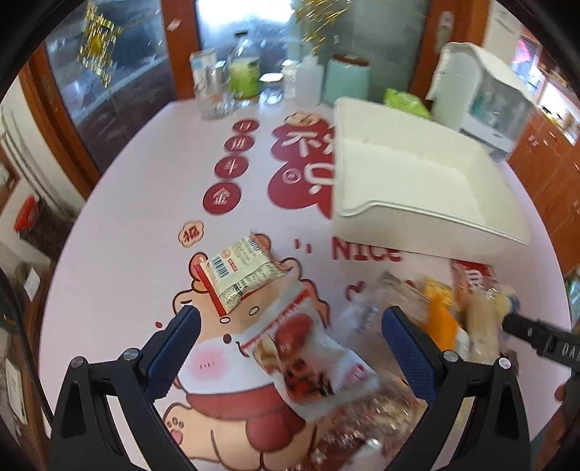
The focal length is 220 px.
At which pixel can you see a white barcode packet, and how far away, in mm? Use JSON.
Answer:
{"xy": [241, 274], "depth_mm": 223}

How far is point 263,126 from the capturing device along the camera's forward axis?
1.315 feet

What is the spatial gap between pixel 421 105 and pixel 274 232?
0.48 meters

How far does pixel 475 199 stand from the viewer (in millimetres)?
316

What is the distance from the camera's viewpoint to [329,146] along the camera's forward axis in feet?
1.21

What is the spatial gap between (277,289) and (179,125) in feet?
1.46

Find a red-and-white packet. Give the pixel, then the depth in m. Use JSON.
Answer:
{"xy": [308, 357], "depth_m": 0.148}

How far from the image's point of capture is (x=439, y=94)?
0.38m

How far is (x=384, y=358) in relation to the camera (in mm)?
168

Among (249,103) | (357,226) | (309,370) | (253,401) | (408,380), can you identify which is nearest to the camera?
(408,380)

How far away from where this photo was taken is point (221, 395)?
0.17 meters

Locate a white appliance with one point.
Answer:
[482,94]

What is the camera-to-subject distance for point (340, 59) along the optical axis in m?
0.36

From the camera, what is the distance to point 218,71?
38.5 centimetres

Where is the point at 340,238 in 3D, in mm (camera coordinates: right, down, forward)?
(61, -8, 260)

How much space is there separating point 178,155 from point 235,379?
1.235 feet

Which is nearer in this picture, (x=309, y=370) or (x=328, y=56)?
(x=309, y=370)

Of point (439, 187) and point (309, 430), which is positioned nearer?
point (309, 430)

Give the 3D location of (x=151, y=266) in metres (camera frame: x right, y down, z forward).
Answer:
(-0.171, 0.027, 0.241)

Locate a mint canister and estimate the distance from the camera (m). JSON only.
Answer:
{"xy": [346, 82], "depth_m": 0.391}

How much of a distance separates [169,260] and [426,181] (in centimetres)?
42.5
